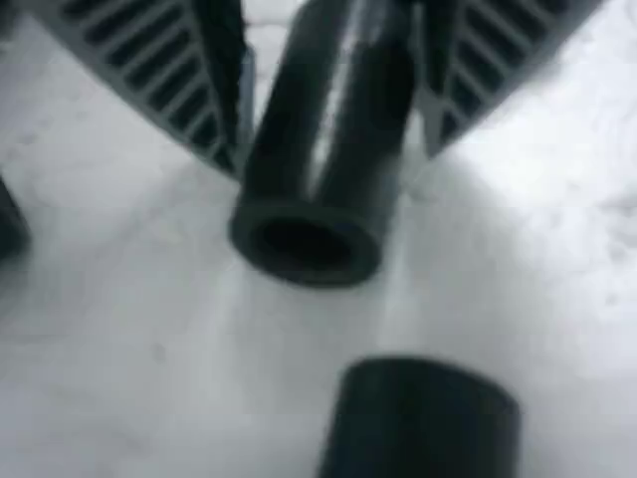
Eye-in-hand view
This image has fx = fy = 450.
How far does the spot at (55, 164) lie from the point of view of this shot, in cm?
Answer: 11.6
